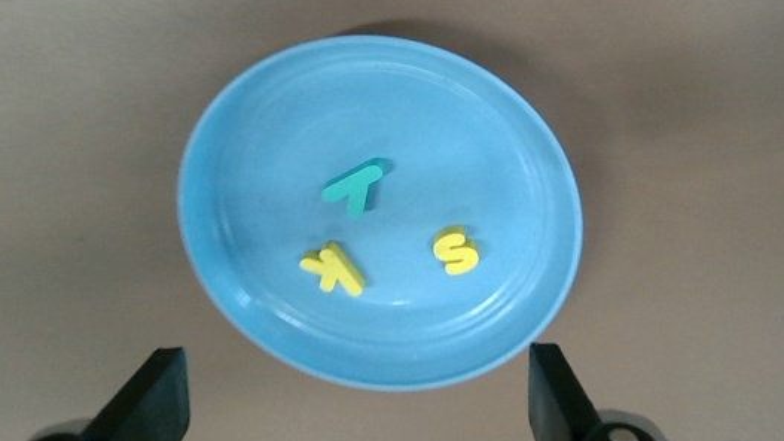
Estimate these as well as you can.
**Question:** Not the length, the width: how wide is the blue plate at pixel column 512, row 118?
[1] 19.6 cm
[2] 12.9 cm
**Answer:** [1]

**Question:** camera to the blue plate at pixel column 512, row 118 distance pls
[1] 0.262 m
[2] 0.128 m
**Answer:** [1]

